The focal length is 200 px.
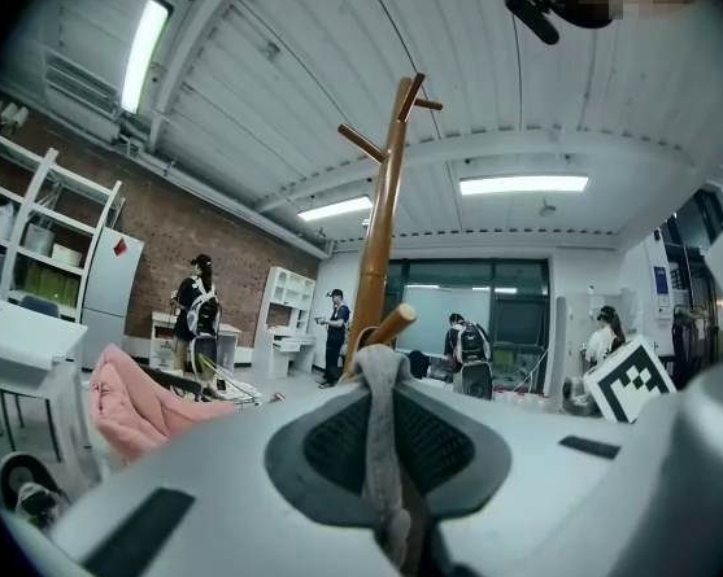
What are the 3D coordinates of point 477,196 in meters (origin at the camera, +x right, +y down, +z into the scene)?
(1.377, -1.127, 1.985)

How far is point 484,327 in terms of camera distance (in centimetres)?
276.0

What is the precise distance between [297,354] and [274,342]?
91.6cm

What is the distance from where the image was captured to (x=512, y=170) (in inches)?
57.06

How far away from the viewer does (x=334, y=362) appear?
9.217 ft

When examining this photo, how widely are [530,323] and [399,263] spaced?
2.581m

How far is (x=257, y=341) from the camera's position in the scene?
304.6cm

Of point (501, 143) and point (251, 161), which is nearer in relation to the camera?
point (501, 143)

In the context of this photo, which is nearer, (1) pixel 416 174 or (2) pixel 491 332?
(1) pixel 416 174

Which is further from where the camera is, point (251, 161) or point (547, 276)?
point (547, 276)

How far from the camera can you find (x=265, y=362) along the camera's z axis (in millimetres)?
2830

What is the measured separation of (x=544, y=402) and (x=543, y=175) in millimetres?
2646

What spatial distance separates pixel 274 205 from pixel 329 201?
0.824 metres

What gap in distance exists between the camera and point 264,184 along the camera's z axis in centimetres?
249.8

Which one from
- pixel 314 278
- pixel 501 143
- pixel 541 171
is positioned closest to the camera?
pixel 501 143

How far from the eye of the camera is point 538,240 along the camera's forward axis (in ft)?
7.235

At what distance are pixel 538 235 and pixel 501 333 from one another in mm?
1653

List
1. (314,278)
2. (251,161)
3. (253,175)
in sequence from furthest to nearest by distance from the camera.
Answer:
(314,278) → (253,175) → (251,161)

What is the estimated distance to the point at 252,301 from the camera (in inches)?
122.23

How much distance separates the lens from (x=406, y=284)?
3636 millimetres

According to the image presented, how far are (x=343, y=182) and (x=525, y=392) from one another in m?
3.742

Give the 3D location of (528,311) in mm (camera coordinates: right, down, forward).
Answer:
(2626, 378, 2434)

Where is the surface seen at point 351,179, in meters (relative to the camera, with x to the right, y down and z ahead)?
(-0.129, -1.185, 1.961)
